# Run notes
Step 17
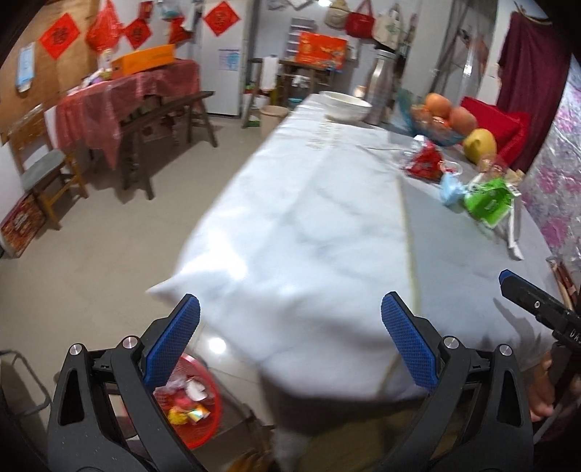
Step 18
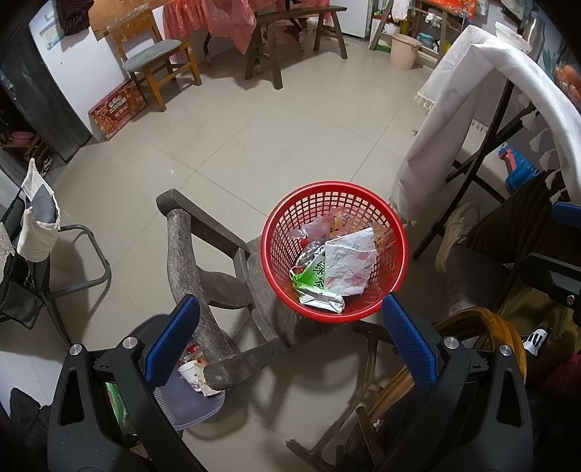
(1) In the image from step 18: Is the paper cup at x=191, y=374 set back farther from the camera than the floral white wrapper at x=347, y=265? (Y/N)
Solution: Y
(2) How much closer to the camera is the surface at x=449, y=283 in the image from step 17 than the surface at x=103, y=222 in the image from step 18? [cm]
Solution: 59.1 centimetres
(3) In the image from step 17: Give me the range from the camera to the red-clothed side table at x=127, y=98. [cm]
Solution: 71.5 centimetres
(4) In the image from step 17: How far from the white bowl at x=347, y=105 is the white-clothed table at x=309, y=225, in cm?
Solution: 29.4 centimetres
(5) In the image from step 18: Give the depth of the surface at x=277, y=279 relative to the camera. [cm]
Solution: 26.3 centimetres
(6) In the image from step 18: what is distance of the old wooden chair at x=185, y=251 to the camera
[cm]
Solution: 21.1 centimetres
